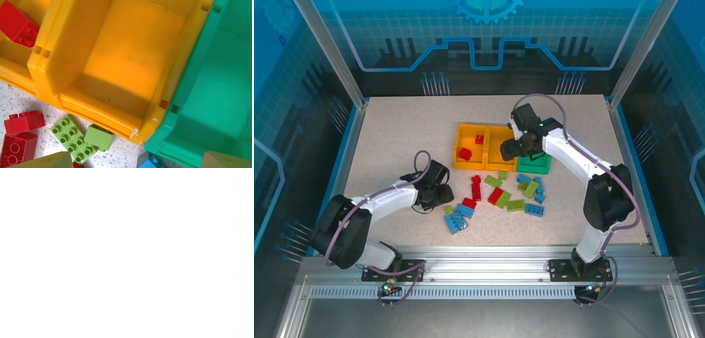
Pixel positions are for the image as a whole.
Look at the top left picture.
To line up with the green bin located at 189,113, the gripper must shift right.
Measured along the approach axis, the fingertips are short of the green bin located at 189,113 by 11.7 centimetres.
